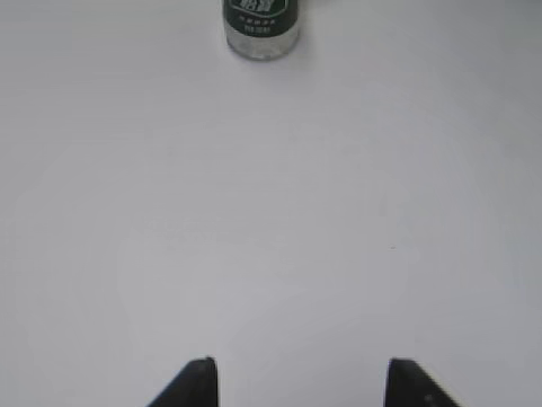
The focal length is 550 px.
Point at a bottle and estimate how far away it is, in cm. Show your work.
Location: (261, 27)
Edges: (225, 29), (298, 29)
Size in pixels = 298 - 225 = 73 px
Physical size ~ 5.4 cm
Depth = focal length * physical size / size in pixels = 550 * 5.4 / 73 = 40.7 cm
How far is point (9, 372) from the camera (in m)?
0.318
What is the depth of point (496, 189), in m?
0.389
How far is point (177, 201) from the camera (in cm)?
37.4
